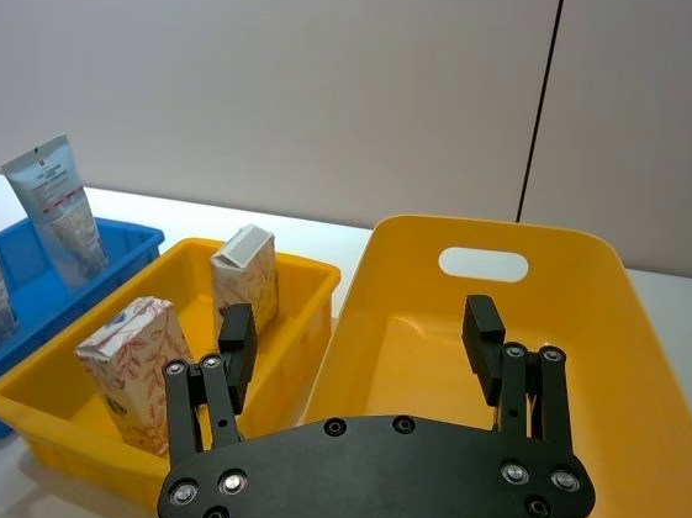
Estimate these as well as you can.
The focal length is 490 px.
> From the camera, how far is the tubes @ (54,200)? A rough figure will do. Reply in plain English.
In this image, the depth of the tubes @ (54,200) is roughly 45 centimetres.
> What's the range from the camera to the point at (375,165)? A rough figure will do. Reply in plain English.
The estimated depth of the point at (375,165) from the camera is 63 centimetres.
> In terms of depth, which comes first from the camera: the point at (664,268) or the point at (16,160)? Reply in plain English.
The point at (664,268) and the point at (16,160) differ in depth, and the closer of them is the point at (16,160).
> Determine whether the point at (24,148) or the point at (403,498) is closer to the camera. Reply in plain English.
Of the point at (24,148) and the point at (403,498), nearest the camera position is the point at (403,498).
> Give the range difference of the point at (196,210) relative to the point at (269,21). A rough figure will do. Reply in plain English.
With the point at (269,21) set to zero depth, the point at (196,210) sits at 17 centimetres.
